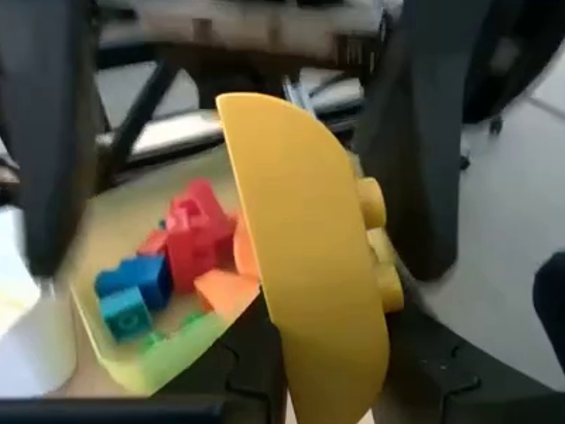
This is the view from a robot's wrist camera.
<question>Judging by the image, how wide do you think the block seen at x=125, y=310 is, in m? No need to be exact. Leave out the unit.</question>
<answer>0.03</answer>
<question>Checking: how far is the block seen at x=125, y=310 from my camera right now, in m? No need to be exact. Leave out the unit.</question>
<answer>0.34</answer>
